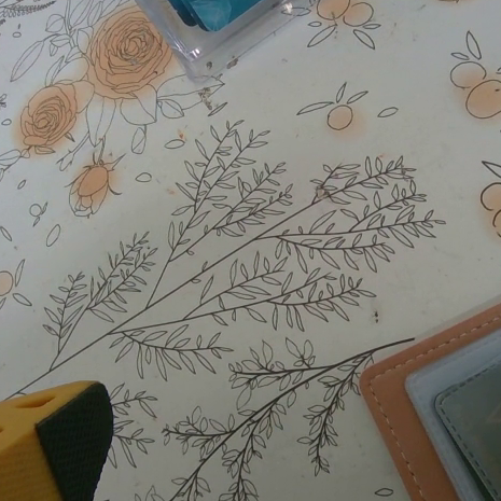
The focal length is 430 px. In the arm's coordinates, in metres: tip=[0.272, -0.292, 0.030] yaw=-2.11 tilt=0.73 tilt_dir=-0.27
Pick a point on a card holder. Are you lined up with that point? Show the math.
Card holder: pixel (415, 436)
Spot straight below the gripper: (333, 391)
Gap right in the picture ~ 0.021 m
Gap up in the picture ~ -0.011 m
Picture right, in the arm's axes = (cos(yaw), sin(yaw)) = (cos(-2.11), sin(-2.11)) = (-0.513, -0.858)
Picture up, in the arm's axes = (-sin(yaw), cos(yaw)) = (0.858, -0.513)
Move = gap right * picture right + gap up * picture up = 0.021 * (-0.513, -0.858) + (-0.011) * (0.858, -0.513) = (-0.020, -0.012) m
Goal = tip + move = (0.272, -0.292) + (-0.020, -0.012) = (0.252, -0.304) m
Length of the move = sqrt((-0.020)**2 + (-0.012)**2) = 0.023 m
Lined up (within 0.02 m)? 0.023 >= 0.02, so no
